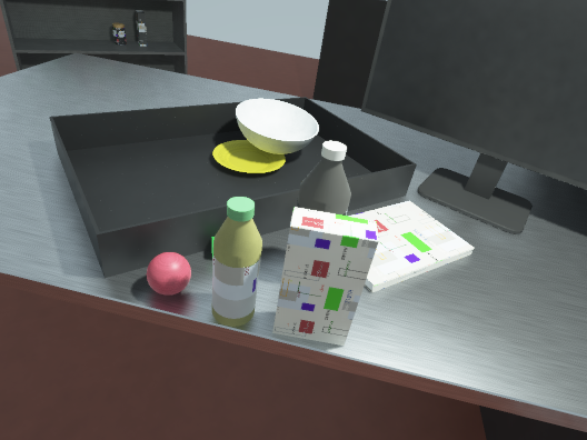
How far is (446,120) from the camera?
2.757ft

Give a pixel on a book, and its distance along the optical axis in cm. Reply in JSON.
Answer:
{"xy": [409, 245], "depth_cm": 67.8}

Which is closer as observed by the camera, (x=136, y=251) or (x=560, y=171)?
(x=136, y=251)

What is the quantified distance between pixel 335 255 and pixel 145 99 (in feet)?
2.927

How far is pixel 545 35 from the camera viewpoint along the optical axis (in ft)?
2.267

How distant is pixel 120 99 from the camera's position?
107.3cm

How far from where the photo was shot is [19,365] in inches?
45.69

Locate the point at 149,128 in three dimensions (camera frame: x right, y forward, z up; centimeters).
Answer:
(-31.5, 87.2, 20.1)

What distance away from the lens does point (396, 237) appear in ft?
2.268

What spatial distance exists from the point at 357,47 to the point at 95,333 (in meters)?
2.315

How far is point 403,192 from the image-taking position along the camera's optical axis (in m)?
0.838

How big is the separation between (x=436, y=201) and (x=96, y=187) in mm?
667

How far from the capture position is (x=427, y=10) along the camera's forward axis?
30.63 inches

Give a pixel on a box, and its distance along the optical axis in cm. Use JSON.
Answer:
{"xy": [324, 275], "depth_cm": 44.0}

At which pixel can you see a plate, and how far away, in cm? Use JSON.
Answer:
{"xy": [247, 157], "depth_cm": 88.1}

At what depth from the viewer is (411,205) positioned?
79.0 cm

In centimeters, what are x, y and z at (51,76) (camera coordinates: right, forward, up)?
(-69.6, 114.6, 41.4)

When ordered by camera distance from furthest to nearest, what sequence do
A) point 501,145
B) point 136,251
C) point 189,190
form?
point 501,145 > point 189,190 > point 136,251

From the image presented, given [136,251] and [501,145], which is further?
[501,145]

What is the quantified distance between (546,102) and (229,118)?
66.0cm

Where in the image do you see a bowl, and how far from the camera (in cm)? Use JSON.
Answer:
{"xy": [276, 126], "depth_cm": 95.4}
